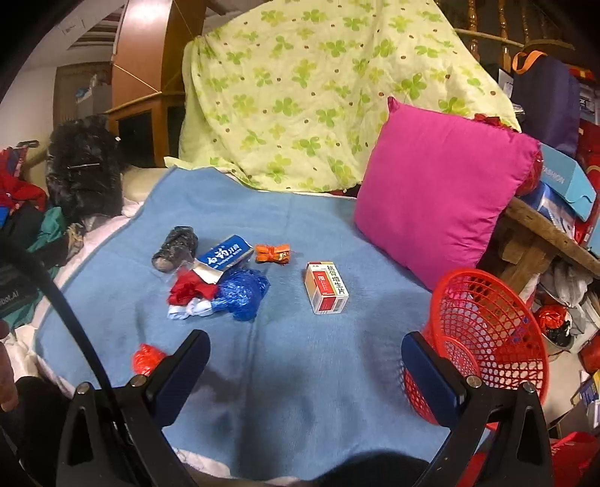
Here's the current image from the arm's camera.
Quick one: is the medicine box under 10 cm wide? Yes or no?

Yes

What's the physical length of the medicine box? Give it in cm.

10 cm

Tell me how far into the scene the orange wrapper sits, measured from the camera. Give it in cm.

48 cm

Which one is more in the foreground, the green clover quilt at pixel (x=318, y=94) or the pink cushion?

The pink cushion

How long would a straight line from the green clover quilt to the pink cushion at pixel (x=438, y=195) be? Give it in cm.

83 cm

